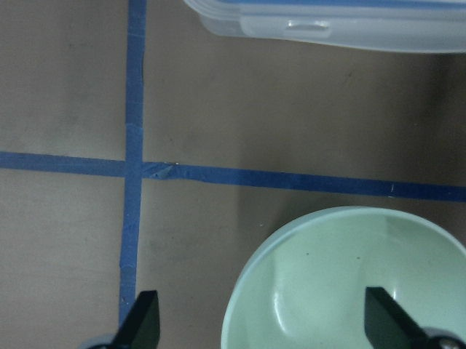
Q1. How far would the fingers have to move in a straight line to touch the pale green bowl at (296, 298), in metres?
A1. 0.067 metres

